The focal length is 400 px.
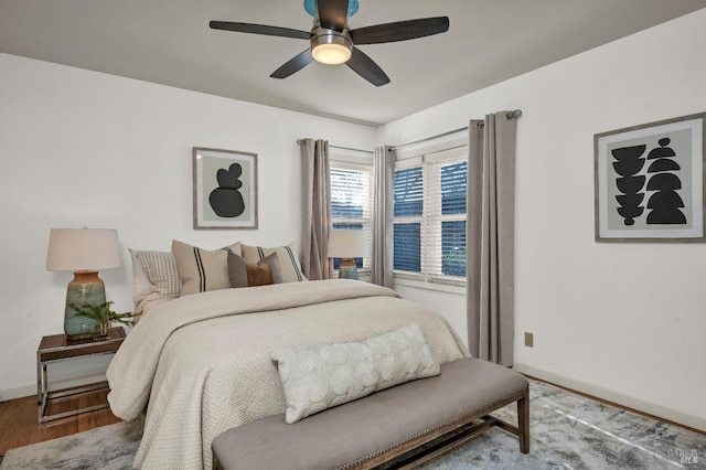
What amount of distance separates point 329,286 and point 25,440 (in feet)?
6.31

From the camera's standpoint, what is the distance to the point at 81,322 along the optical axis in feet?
8.61

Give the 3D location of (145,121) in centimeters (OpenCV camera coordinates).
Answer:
(-173, -94, 329)

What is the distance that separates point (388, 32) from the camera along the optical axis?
1966 mm

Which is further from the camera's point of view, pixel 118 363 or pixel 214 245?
pixel 214 245

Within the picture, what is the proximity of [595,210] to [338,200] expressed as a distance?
2.58 m

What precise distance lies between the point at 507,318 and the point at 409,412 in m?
1.92

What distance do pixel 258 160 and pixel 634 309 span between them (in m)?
3.30

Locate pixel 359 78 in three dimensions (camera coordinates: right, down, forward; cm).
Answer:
(5, -127, 322)

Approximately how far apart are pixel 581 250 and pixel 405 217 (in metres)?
1.94

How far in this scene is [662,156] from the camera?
8.04 ft

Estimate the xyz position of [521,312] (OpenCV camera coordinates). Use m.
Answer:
(1.38, 0.64, 3.25)

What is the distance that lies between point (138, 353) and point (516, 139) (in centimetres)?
312

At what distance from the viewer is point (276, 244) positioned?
4.00 metres

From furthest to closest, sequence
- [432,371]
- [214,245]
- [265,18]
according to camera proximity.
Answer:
[214,245] > [265,18] > [432,371]

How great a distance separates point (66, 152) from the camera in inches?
117

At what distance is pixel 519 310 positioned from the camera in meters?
3.26

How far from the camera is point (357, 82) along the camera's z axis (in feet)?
10.8

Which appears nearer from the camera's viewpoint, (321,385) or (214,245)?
(321,385)

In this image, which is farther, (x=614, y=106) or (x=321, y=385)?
(x=614, y=106)

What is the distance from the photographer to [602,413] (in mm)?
2502

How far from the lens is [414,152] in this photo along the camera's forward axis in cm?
429

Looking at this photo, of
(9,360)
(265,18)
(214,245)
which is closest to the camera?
(265,18)
